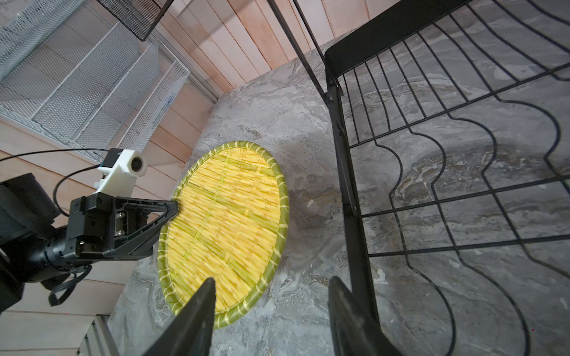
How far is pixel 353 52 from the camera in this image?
0.302 meters

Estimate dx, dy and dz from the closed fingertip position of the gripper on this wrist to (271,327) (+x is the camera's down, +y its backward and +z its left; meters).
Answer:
(0.122, -0.145, -0.002)

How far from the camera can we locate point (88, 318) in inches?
20.53

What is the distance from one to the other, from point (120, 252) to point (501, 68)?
46.2 cm

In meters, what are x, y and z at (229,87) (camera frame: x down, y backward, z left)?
(-0.301, -0.731, 0.151)

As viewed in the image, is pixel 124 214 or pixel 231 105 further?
pixel 231 105

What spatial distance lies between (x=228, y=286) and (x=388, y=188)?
0.195 metres

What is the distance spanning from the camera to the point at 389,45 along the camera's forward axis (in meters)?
0.293

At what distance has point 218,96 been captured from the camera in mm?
786

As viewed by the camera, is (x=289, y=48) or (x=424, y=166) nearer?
(x=424, y=166)

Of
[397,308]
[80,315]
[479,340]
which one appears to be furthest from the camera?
[80,315]

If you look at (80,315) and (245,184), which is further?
(80,315)

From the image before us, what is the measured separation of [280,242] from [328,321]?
11.7 centimetres

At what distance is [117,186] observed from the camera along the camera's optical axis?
0.900 feet

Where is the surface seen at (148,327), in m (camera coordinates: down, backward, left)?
(0.271, -0.378, 0.231)

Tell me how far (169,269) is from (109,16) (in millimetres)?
681

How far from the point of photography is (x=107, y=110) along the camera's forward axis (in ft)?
1.629

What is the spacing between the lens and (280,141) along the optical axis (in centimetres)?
39.4

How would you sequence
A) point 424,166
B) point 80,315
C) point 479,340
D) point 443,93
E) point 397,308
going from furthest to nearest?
point 80,315 > point 443,93 > point 424,166 > point 397,308 > point 479,340

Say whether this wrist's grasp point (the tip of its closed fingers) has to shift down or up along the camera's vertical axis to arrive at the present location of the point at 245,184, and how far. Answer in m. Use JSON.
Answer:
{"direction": "up", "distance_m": 0.041}

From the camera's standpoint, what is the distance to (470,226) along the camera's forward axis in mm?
173

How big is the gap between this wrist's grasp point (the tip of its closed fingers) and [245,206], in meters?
0.107

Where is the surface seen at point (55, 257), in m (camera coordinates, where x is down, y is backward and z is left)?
(0.092, -0.234, 0.253)

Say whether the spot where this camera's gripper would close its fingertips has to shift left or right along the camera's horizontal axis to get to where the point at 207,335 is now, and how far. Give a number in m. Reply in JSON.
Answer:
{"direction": "left", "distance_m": 0.021}

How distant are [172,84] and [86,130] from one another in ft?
0.776

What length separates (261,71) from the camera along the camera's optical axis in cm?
62.2

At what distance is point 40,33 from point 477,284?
0.774m
